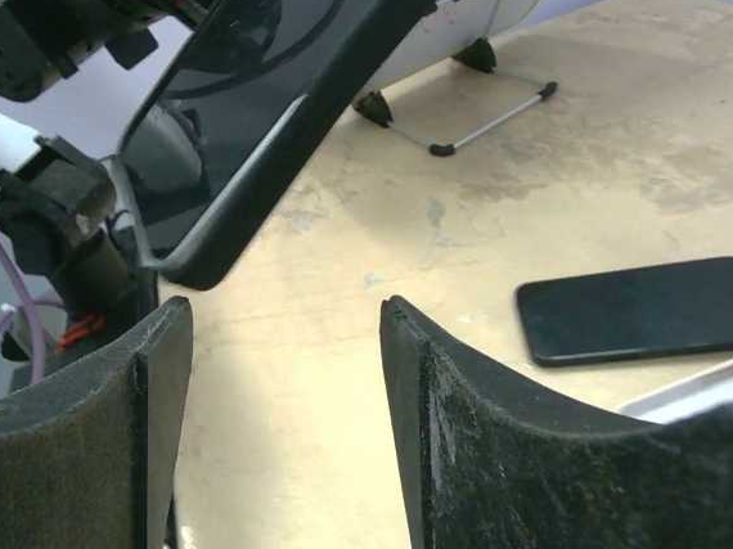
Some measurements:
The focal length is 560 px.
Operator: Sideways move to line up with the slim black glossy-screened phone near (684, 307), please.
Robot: Laterally, the slim black glossy-screened phone near (684, 307) lies away from the gripper tips by 24.8 centimeters to the right.
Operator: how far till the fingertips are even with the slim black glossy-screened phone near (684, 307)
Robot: Measured along the approach axis, the fingertips are short of the slim black glossy-screened phone near (684, 307) by 10.6 centimeters.
